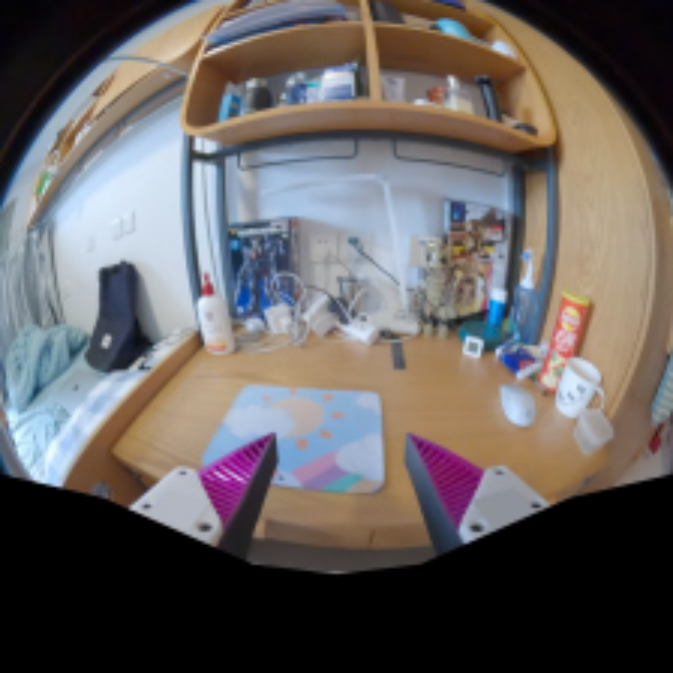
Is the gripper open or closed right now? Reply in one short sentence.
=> The gripper is open, with a wide gap between its two jaws.
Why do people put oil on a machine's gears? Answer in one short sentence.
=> Oil reduces friction and wear between the moving gear teeth.
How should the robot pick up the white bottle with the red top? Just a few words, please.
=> Grip its body gently, keep upright
Estimate how far the surface at column 334, row 542 lies from the surface at column 383, row 250 in the physical scene. Reply in plain English.
=> They're about 68.7 cm apart.
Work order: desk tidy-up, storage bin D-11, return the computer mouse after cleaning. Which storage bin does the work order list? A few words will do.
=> Storage bin D-11
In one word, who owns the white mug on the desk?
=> Unknown
